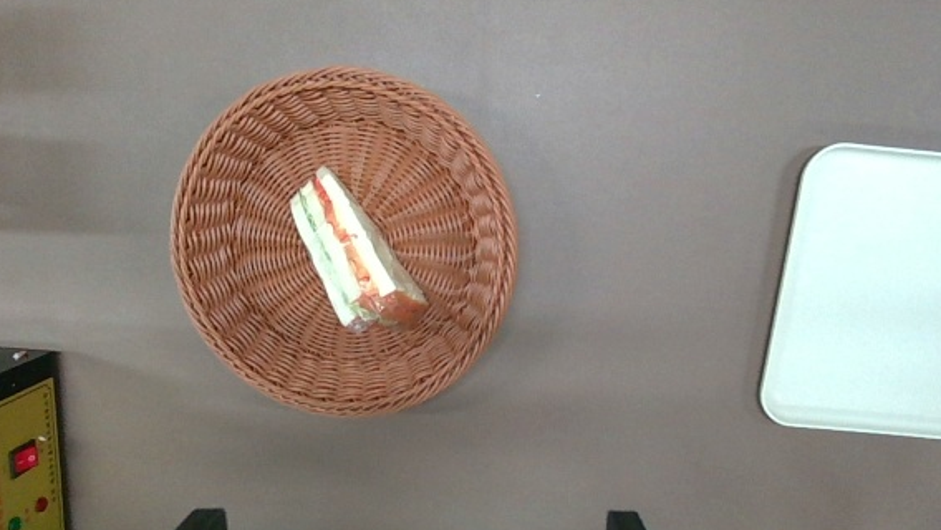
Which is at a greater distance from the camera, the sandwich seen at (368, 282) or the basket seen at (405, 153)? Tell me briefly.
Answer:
The basket is further away.
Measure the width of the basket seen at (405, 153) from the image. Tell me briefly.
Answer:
Around 11.4 in across.
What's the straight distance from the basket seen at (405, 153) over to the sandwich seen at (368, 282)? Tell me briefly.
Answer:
~5.8 in
